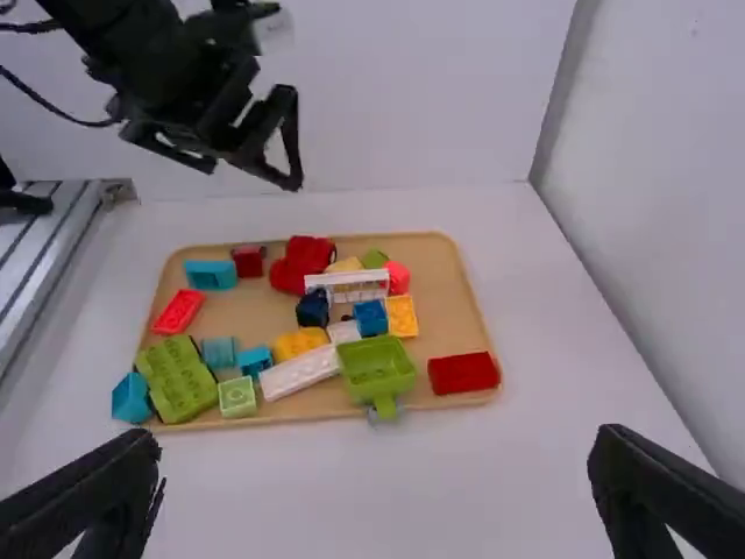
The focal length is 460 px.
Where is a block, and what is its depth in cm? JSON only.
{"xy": [469, 372], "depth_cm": 45.6}
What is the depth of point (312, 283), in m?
0.517
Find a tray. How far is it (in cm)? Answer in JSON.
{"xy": [254, 313], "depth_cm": 53.5}
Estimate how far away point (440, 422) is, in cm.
44.4
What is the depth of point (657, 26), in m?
0.484
